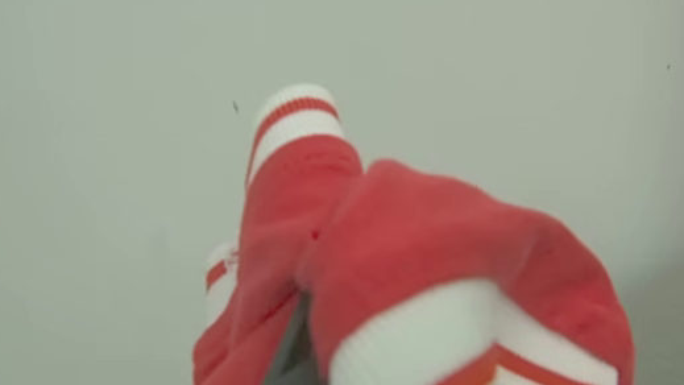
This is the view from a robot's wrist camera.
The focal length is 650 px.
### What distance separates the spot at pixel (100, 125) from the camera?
Approx. 51.0 cm

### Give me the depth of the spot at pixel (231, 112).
Approx. 55.7 cm

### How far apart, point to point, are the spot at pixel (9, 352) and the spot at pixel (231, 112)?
Approx. 26.8 cm

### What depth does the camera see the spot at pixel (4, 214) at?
Approx. 49.0 cm

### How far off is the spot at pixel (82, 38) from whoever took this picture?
Approx. 48.9 cm

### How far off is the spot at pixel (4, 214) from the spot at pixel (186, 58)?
Approx. 18.5 cm

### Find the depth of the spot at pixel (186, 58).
Approx. 52.9 cm

